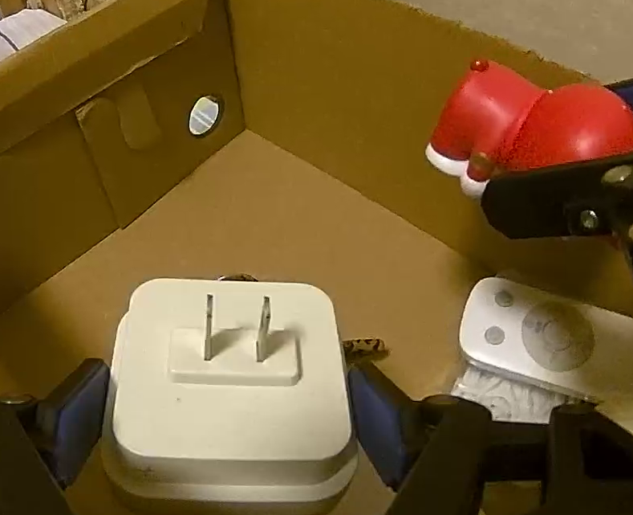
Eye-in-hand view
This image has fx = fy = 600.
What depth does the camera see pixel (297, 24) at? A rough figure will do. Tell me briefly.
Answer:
About 282 millimeters.
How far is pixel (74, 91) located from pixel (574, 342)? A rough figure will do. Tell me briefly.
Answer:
Straight line: 245 millimeters.
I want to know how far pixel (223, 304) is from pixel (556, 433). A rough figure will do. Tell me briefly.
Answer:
About 89 millimeters.
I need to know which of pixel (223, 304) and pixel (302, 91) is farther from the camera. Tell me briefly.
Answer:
The more distant is pixel (302, 91).
